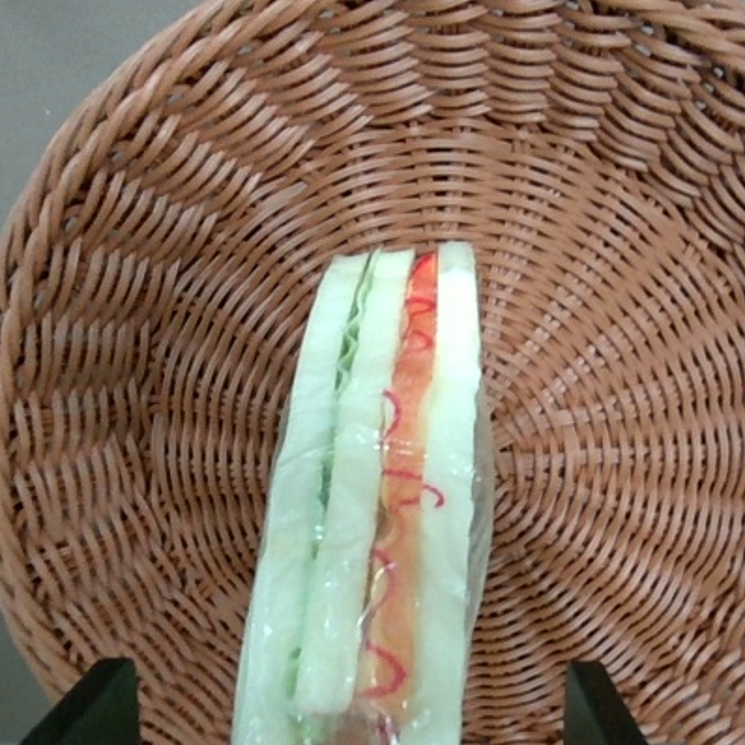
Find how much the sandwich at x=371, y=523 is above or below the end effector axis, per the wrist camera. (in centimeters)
I'd say 3.3 centimetres up.
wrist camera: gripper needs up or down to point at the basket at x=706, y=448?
The answer is up.
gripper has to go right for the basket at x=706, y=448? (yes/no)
yes
